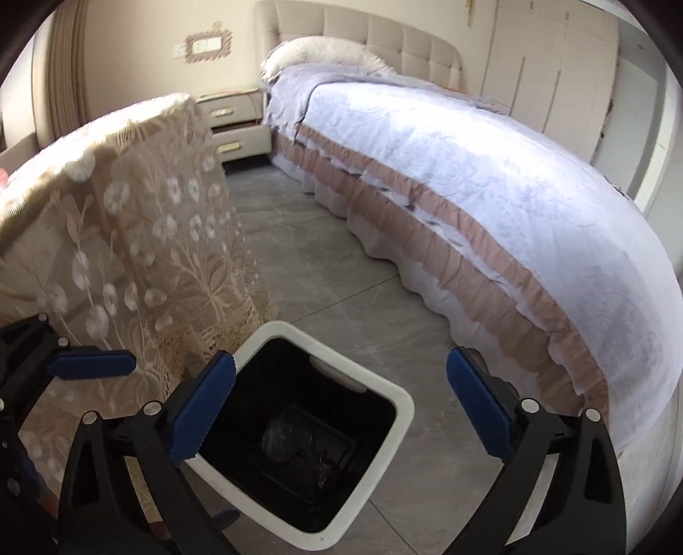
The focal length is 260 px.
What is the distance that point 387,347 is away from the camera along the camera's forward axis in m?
0.64

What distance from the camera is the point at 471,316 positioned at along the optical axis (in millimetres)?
561

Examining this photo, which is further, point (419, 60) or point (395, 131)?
point (419, 60)

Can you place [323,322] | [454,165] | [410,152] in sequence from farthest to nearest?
[323,322]
[410,152]
[454,165]

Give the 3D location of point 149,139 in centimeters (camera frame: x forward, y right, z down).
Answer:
(14.0, -14.9, -10.9)

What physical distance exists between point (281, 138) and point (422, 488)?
1.38m

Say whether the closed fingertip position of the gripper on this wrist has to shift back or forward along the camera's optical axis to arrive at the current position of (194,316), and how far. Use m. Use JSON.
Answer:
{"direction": "forward", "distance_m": 0.103}

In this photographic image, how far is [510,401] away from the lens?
66mm

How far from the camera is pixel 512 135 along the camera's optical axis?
505 mm

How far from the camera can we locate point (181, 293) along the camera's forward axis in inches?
8.17

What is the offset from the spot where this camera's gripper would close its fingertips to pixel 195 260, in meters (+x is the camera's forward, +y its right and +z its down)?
(0.080, -0.132, -0.055)

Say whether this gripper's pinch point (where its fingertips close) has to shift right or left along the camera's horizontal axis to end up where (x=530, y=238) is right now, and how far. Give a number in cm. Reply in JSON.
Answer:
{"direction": "right", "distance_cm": 33.2}

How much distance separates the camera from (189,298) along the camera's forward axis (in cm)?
21.7

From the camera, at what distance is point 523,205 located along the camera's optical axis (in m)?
0.37

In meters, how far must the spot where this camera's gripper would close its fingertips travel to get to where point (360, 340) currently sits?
0.53

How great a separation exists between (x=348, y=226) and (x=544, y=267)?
0.68 metres

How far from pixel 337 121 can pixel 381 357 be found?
2.360 feet

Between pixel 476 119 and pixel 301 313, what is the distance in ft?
2.37

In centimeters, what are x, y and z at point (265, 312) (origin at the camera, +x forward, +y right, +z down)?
(58.2, -17.4, 7.4)

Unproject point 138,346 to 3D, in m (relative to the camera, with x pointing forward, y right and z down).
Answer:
(0.180, -0.184, 0.060)

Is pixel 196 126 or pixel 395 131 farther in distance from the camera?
pixel 395 131

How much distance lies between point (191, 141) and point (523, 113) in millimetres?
3205

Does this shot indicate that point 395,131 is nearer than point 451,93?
Yes

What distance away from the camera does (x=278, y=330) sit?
30.9 centimetres

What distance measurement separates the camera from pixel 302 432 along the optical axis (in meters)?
0.42

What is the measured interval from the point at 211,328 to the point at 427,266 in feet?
1.79

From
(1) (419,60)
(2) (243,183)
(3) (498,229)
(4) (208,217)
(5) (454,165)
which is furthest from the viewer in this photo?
(1) (419,60)
